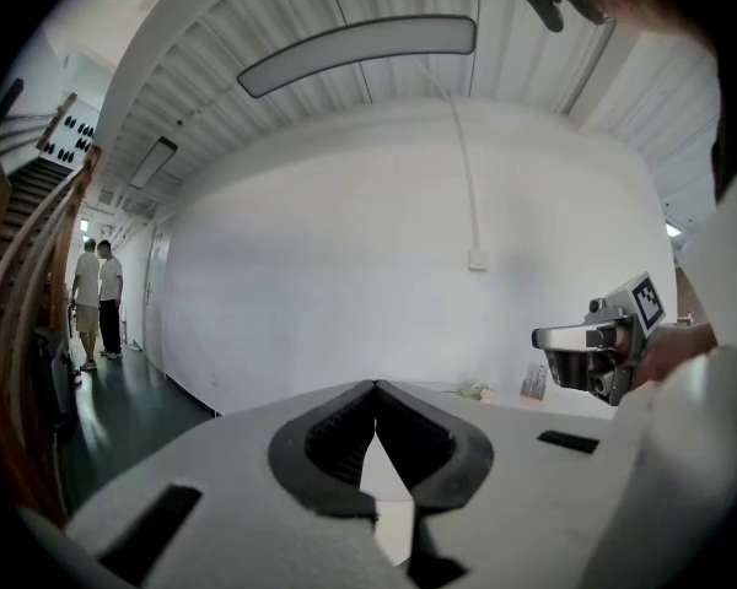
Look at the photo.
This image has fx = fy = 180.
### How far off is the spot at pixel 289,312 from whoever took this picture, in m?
1.046 meters

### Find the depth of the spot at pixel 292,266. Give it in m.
1.062 meters

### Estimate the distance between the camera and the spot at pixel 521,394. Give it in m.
0.611 meters

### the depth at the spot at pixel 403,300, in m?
0.887 meters

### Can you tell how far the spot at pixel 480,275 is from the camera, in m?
0.801 meters

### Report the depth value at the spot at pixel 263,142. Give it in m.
1.280 meters

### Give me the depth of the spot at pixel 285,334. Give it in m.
1.044 meters

